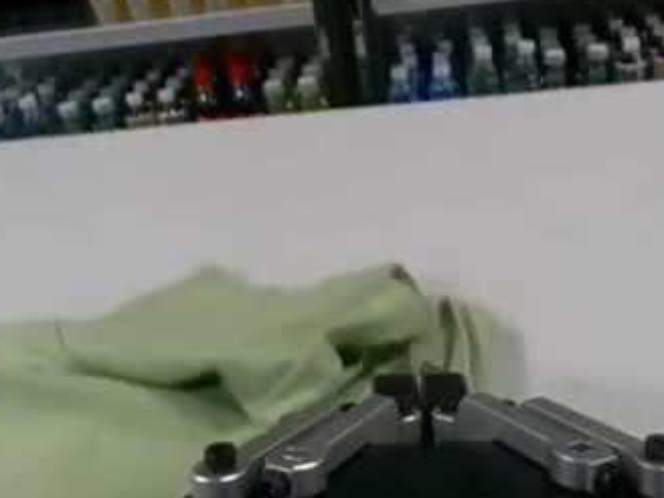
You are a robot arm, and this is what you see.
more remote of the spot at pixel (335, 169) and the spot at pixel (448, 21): The spot at pixel (448, 21)
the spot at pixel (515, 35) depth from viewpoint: 128.0cm
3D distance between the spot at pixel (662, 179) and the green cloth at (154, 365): 32.6cm
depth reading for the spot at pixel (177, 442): 30.6cm
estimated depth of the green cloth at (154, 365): 32.9cm
